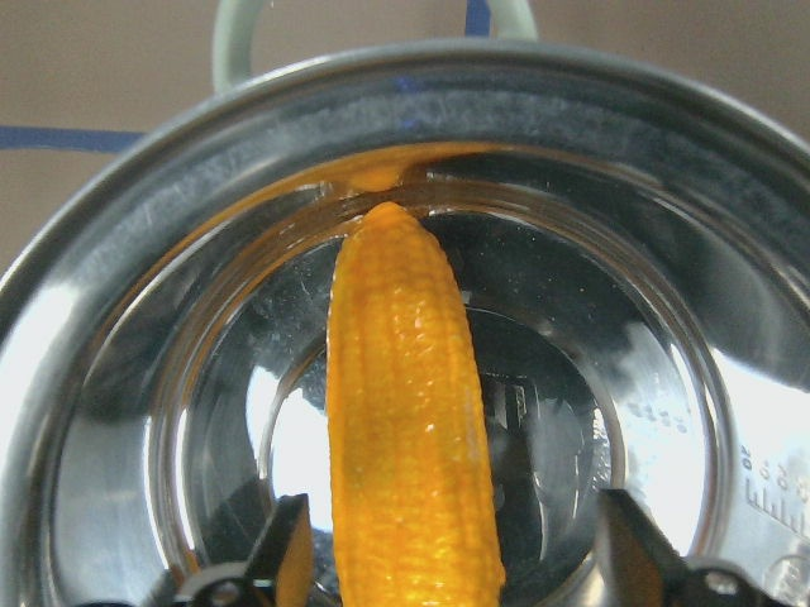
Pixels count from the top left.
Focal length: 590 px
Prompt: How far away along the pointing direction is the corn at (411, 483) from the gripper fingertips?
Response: 1.0 cm

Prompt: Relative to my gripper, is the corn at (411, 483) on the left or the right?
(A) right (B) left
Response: B

